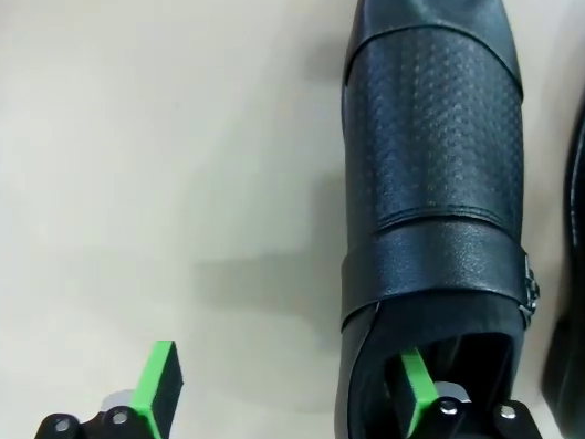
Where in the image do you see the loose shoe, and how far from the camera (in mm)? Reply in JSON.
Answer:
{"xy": [432, 148], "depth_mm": 127}

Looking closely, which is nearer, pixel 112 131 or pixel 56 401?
pixel 112 131

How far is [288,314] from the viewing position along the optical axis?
0.707 ft

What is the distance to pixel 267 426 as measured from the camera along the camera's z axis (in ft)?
0.78

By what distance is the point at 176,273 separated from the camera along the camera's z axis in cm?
21.1

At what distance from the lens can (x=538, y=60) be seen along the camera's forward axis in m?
0.17

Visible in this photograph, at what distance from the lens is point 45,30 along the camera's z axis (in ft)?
0.58

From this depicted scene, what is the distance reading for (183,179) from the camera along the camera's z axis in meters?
0.20

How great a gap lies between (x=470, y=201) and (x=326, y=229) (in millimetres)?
90

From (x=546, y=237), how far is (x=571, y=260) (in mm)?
27

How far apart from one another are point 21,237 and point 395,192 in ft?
0.71

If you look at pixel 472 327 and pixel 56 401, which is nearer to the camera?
pixel 472 327

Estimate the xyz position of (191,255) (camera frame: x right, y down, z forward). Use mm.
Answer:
(-53, 19, 208)

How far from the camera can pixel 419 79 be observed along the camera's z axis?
134mm

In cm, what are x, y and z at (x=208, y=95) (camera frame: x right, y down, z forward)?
(-4.1, -6.1, 18.7)

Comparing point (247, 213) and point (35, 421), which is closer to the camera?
point (247, 213)

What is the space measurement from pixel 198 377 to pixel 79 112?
17.0 centimetres

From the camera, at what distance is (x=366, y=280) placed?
0.411 feet
